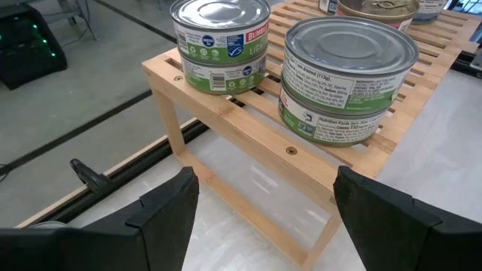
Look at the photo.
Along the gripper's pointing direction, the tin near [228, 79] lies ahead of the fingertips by 123 mm.
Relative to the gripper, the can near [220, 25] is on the left.
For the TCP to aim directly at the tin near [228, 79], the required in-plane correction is 24 mm left and 31 mm up.
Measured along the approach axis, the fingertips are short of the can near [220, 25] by 107 mm.
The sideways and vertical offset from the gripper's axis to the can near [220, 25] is 28 mm left and 73 mm up.
